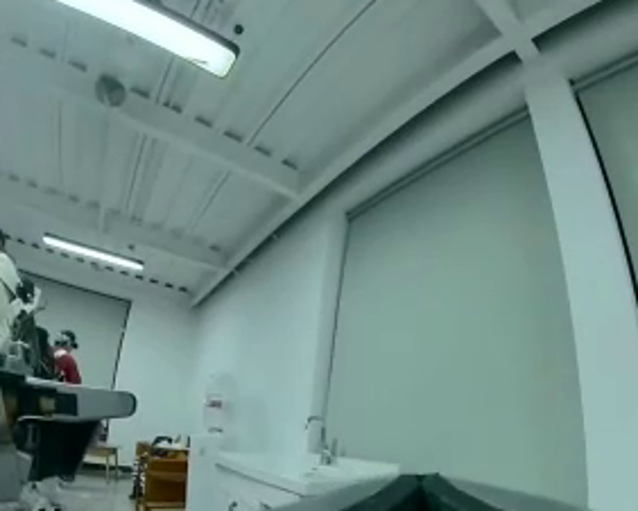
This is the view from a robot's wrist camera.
the surface at column 410, row 98 distance from lens: 6.0 feet.
foreground pick, the surface at column 374, row 116 vs the surface at column 544, row 342: The surface at column 544, row 342.
depth difference (the surface at column 365, row 120 farther than the surface at column 225, row 19): 1.6 feet.
measured distance the surface at column 365, row 120 to the surface at column 225, row 19: 3.4 feet.
the surface at column 308, row 258 distance from lens: 8.6 feet.
